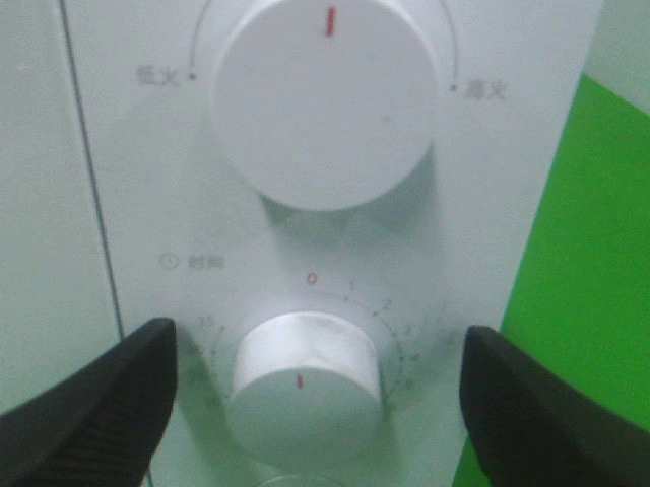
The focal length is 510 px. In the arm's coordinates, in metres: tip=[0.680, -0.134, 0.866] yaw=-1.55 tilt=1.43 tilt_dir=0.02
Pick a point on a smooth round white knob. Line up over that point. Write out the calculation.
Smooth round white knob: pixel (306, 400)
Spot straight below the gripper: (326, 357)
Offset right in the picture: about -0.004 m
Offset up in the picture: about -0.009 m
Picture right, in the arm's axes = (cos(yaw), sin(yaw)) = (cos(-1.55), sin(-1.55)) = (0.021, -1.000)
Picture up, in the arm's axes = (-sin(yaw), cos(yaw)) = (1.000, 0.021)
Move = offset right * picture right + offset up * picture up = -0.004 * (0.021, -1.000) + (-0.009) * (1.000, 0.021) = (-0.009, 0.004) m
New position = tip + move = (0.680, -0.134) + (-0.009, 0.004) = (0.671, -0.130) m
Length of the move = sqrt((-0.009)^2 + 0.004^2) = 0.010 m
Lined up to begin with (within 0.02 m)? 0.010 < 0.02, so yes
